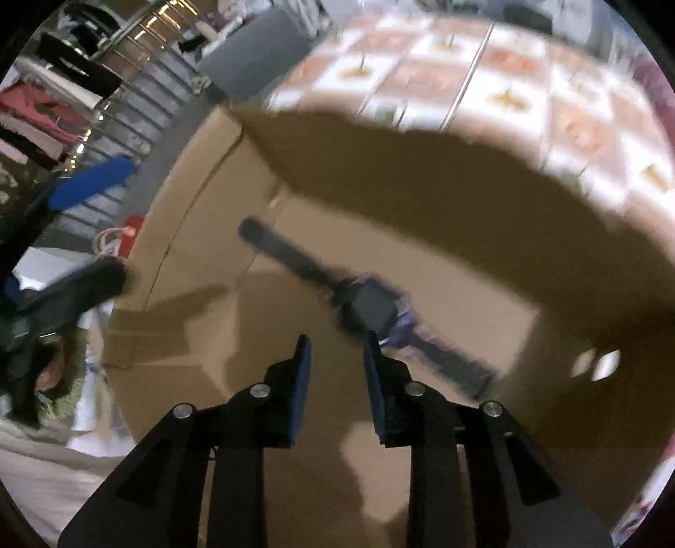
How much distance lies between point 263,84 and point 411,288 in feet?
4.988

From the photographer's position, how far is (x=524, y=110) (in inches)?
6.21

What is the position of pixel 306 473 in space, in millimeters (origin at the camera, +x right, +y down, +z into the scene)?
(-22, 154, 163)

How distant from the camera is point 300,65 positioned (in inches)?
11.58

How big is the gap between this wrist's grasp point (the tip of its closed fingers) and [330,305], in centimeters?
6.3

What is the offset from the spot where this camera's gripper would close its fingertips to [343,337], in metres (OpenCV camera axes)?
(0.005, 0.005, 0.052)

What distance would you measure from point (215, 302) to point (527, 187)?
23.7 cm

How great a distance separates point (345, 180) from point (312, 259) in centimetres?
6.8

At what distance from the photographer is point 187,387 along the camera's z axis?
0.187m

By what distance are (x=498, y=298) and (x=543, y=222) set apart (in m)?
0.071

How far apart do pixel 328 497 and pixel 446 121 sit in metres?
0.331

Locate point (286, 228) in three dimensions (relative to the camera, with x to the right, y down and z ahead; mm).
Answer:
(-42, -45, 222)

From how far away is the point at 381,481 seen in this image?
0.144 m

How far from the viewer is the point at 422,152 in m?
0.096

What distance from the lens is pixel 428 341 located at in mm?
146

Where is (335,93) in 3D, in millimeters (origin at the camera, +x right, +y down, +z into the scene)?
(1, -218, 249)

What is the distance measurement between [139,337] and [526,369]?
11.07 inches

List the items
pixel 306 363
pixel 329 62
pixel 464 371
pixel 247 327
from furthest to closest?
pixel 329 62, pixel 247 327, pixel 464 371, pixel 306 363

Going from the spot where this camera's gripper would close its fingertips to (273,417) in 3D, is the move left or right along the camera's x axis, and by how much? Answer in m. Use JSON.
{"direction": "left", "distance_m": 0.023}

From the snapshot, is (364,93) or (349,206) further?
(364,93)

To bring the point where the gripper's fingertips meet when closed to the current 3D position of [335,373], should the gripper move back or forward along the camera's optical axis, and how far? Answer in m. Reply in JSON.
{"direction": "forward", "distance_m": 0.048}

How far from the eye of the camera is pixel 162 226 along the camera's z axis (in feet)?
0.488

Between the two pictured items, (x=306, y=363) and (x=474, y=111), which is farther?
(x=474, y=111)

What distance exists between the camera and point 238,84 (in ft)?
3.429

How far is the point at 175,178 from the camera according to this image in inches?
5.58

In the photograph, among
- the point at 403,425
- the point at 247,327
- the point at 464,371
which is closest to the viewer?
the point at 403,425

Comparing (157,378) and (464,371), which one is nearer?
(464,371)
